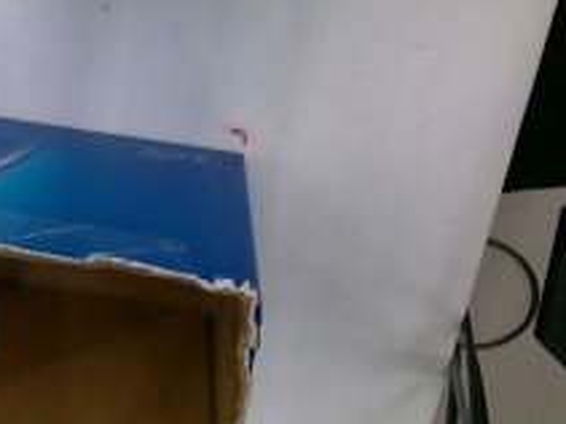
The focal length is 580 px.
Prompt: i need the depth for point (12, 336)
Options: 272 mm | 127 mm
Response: 272 mm

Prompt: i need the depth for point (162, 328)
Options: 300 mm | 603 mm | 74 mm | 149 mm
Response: 300 mm

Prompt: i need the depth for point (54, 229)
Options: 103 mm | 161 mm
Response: 161 mm

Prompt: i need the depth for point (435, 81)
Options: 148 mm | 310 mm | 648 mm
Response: 310 mm

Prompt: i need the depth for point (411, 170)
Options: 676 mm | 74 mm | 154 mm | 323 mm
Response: 323 mm

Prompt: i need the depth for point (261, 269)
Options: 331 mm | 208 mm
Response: 331 mm

